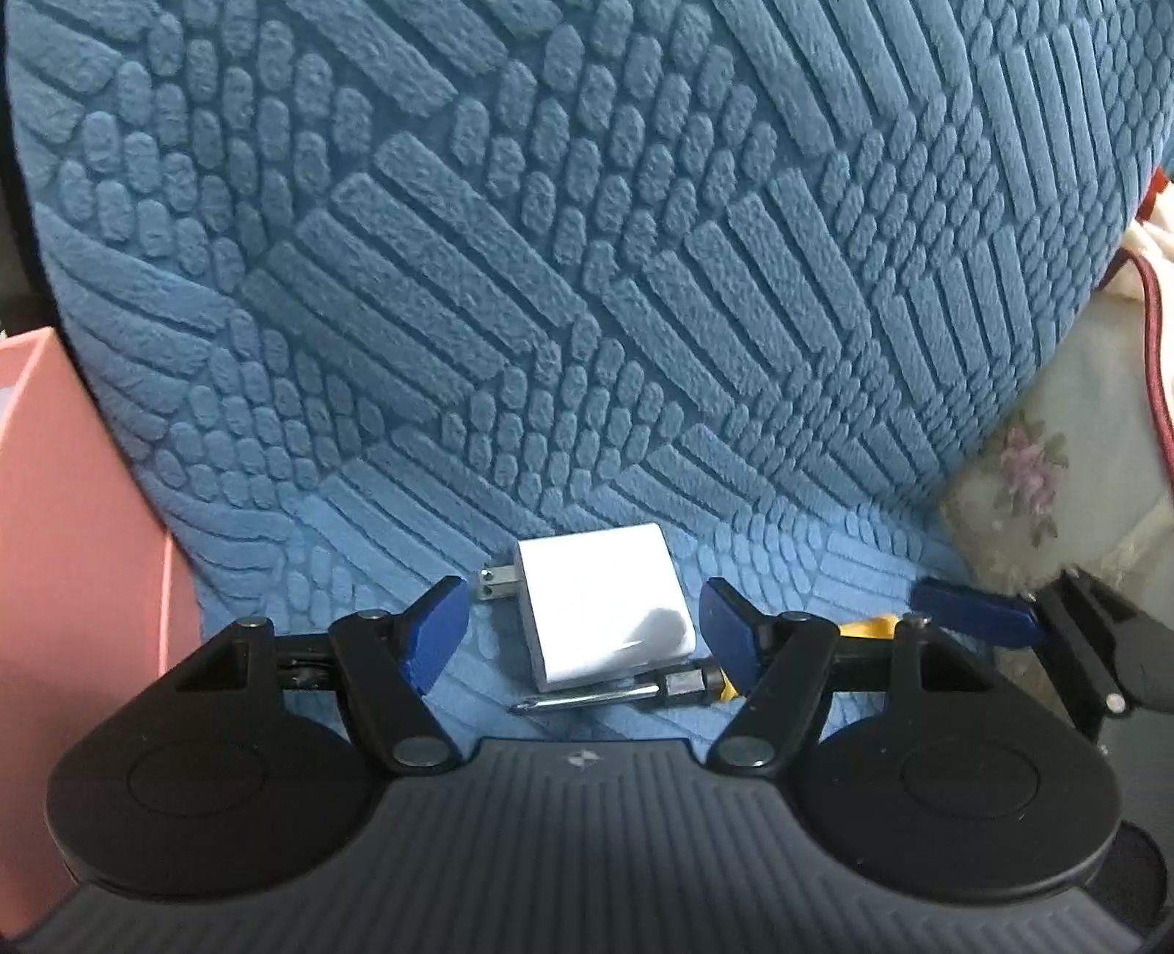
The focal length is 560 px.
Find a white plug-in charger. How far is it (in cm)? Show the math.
Pixel: (601, 597)
Edge pixels: (572, 534), (599, 680)
Span in pixels = sqrt((599 - 572)^2 + (680 - 534)^2) = 148 px
Actual span ≈ 5.3 cm
Distance = focal length * actual span / span in pixels = 560 * 5.3 / 148 = 20.1 cm
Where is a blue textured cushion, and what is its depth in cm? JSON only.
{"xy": [409, 286], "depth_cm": 12.7}
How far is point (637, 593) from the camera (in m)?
0.191
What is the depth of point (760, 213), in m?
0.128
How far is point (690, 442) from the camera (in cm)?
19.1
